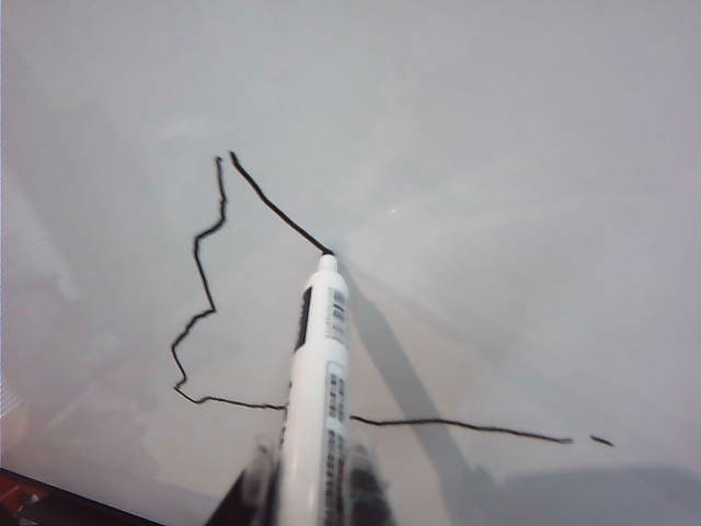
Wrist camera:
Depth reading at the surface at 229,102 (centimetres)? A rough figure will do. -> ~17 centimetres
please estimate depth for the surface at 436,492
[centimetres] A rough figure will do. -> ~23 centimetres
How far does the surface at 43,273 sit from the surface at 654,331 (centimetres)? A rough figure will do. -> ~32 centimetres
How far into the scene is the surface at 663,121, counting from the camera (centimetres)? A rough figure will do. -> ~12 centimetres
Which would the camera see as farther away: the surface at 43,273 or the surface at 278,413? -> the surface at 43,273
